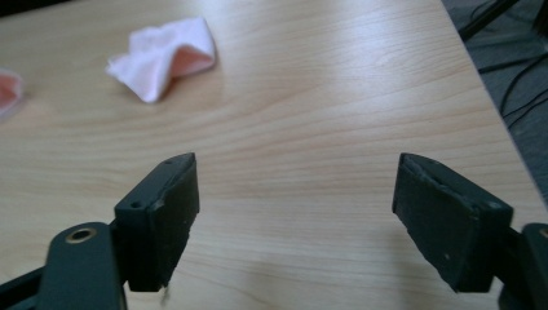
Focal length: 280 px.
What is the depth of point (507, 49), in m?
1.12
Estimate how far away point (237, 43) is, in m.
0.24
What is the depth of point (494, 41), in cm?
117.0
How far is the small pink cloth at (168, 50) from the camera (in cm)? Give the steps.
Physical size ≈ 8.9 cm
Edge pixels: (121, 81), (207, 27)
Size in pixels = sqrt((207 - 121)^2 + (81 - 27)^2) = 102 px
Distance = focal length * physical size / size in pixels = 280 * 8.9 / 102 = 24.4 cm
